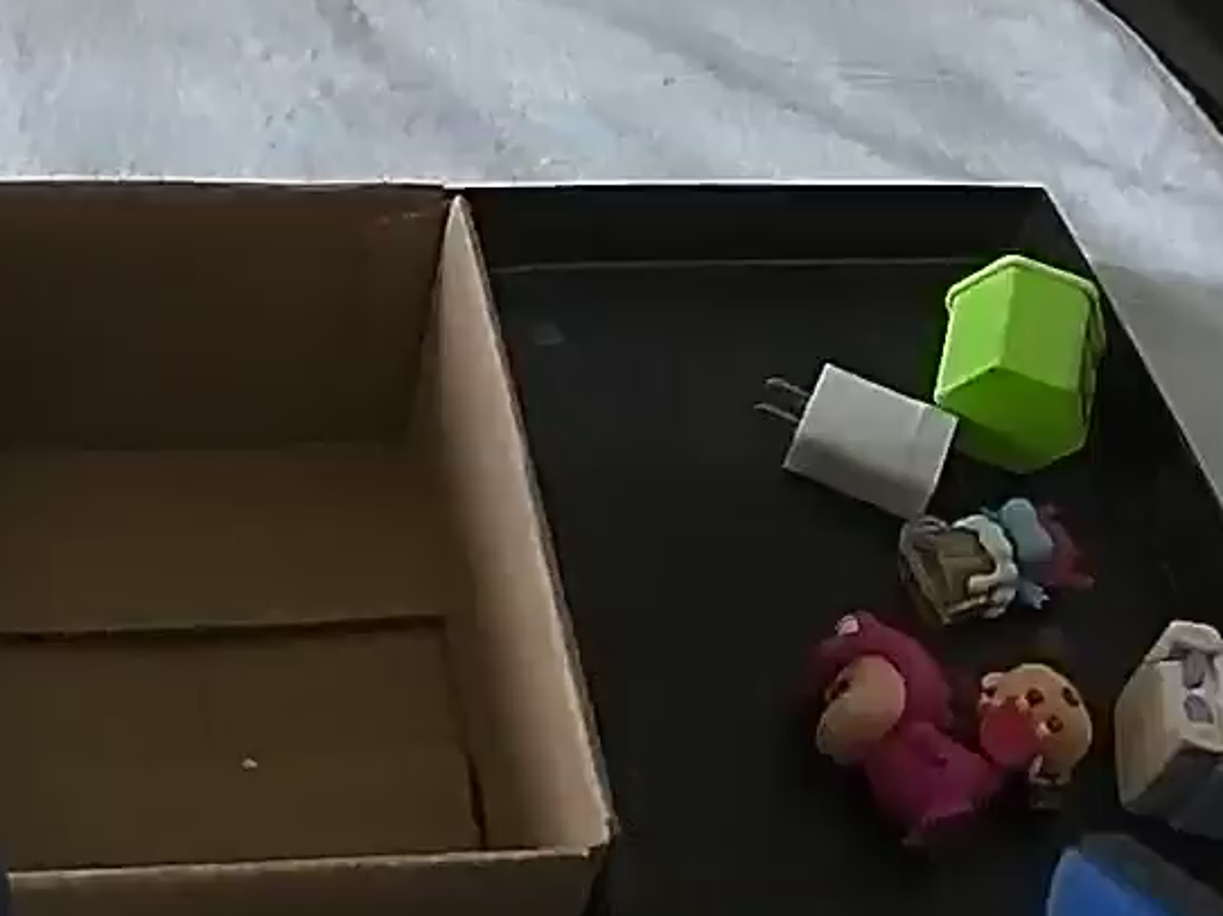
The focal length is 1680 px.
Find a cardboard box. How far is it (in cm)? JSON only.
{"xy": [197, 614], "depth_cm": 41.0}
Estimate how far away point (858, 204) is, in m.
0.538
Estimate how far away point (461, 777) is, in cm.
38.8
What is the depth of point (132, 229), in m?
0.394
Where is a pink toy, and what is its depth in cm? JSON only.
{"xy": [887, 705], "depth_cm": 39.8}
